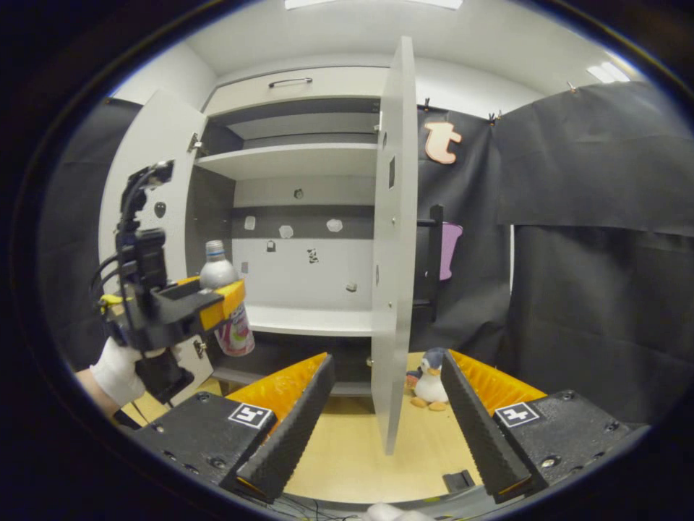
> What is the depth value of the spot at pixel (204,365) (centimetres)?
48.9 centimetres from the camera.
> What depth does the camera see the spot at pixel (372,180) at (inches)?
About 26.8 inches.
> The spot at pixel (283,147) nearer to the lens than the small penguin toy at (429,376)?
yes
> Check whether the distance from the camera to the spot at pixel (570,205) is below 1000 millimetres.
yes
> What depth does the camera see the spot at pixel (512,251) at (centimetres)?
Looks like 93.3 centimetres.
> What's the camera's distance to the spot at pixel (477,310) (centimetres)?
It's about 100.0 centimetres away.
